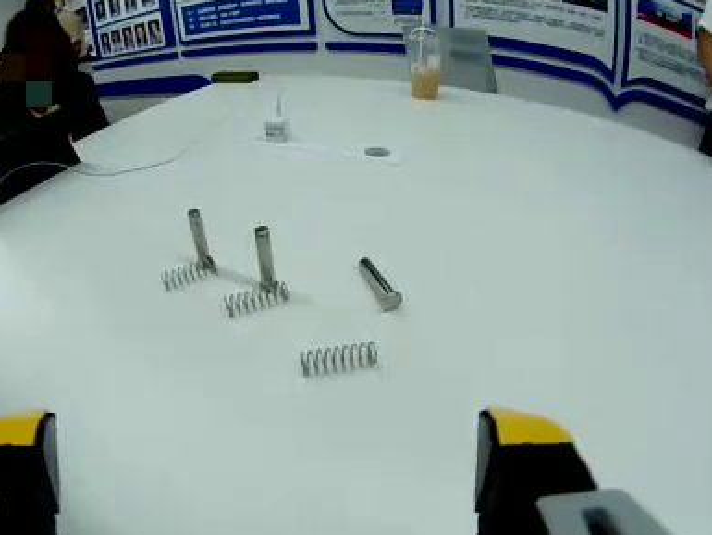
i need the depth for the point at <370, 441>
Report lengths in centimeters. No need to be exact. 22 centimeters
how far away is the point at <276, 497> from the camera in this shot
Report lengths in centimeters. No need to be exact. 19 centimeters
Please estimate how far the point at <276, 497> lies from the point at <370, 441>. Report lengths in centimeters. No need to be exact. 6 centimeters
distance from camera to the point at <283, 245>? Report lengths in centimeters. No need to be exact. 38 centimeters
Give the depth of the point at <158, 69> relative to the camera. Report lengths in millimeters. 2656 millimeters
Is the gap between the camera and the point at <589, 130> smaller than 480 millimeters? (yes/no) No
